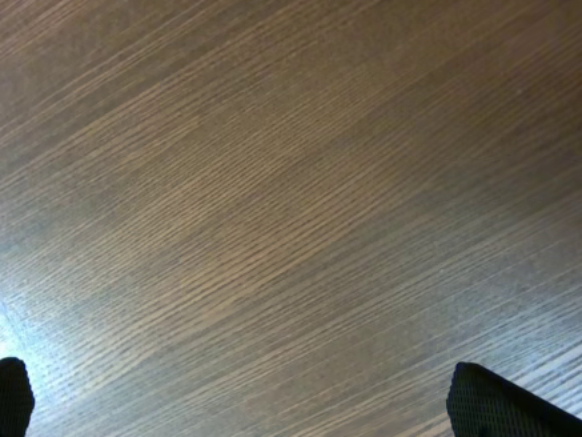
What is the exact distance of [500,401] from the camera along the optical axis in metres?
0.081

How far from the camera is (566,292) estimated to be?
262 mm

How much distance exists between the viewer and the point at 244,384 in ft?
0.839

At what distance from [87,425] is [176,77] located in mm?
220

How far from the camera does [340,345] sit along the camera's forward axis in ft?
0.845

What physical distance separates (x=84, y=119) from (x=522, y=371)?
29.7cm

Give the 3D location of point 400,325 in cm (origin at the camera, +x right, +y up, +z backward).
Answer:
(6.2, -6.2, -25.9)

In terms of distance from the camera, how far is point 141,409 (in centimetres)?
25.4

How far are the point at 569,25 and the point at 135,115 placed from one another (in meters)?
0.252

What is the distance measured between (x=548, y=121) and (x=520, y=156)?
0.080ft

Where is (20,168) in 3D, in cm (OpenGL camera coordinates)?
(-16.7, 3.1, -24.9)

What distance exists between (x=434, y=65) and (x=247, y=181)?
126mm

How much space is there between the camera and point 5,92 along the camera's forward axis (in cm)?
24.8

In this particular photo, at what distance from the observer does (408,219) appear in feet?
0.847

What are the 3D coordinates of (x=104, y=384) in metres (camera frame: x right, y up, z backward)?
(-0.115, -0.102, -0.253)

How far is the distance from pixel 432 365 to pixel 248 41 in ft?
0.713

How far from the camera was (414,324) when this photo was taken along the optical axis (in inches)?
10.20

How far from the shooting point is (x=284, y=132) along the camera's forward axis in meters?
0.255
